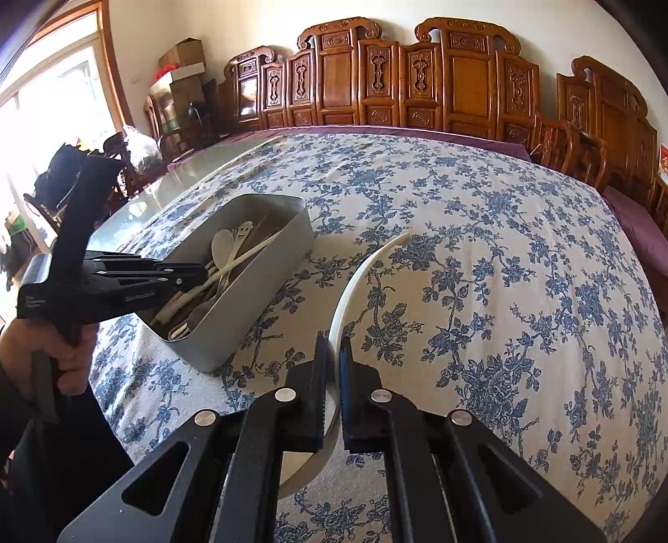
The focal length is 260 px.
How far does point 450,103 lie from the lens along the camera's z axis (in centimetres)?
90.0

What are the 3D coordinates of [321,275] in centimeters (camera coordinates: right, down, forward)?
(-1.2, -0.6, 26.6)

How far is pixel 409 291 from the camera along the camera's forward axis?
0.771 feet

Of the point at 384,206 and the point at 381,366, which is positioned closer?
the point at 381,366

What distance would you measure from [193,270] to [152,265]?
42 mm

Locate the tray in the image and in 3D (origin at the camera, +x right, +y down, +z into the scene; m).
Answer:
[259, 292], at (-0.067, 0.010, 0.229)

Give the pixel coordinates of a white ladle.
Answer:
(358, 275)

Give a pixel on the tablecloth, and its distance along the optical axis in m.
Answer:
(501, 250), 0.256 m

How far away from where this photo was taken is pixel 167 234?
15.49 inches

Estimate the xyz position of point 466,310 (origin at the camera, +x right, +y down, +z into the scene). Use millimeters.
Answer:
(122, 26, 210)

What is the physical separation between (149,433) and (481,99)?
4.742ft

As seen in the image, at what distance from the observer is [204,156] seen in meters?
0.796

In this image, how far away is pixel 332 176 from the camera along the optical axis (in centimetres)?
43.6

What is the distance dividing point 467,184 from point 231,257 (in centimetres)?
38.3

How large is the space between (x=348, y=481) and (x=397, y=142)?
658mm

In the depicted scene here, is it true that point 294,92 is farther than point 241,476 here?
Yes

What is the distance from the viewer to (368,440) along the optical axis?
6.5 cm

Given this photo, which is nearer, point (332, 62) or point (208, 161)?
point (208, 161)

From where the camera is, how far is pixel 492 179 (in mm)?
382

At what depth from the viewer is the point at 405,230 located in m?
0.300
